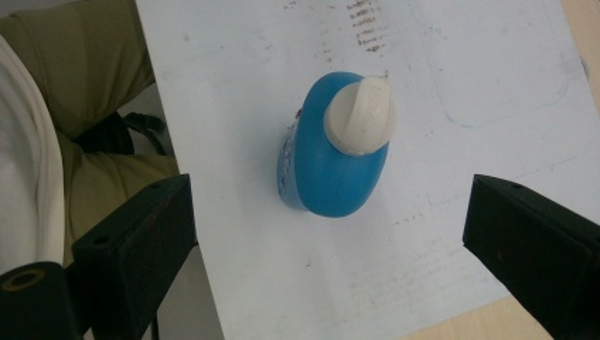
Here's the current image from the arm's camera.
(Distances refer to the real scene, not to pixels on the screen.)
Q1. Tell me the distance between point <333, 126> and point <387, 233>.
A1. Approximately 9.0in.

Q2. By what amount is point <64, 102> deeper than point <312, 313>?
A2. Approximately 4.5in.

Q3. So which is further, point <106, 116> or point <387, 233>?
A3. Point <106, 116>.

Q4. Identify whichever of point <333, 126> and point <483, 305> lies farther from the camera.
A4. Point <483, 305>.

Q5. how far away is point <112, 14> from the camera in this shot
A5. Approximately 17.5in.

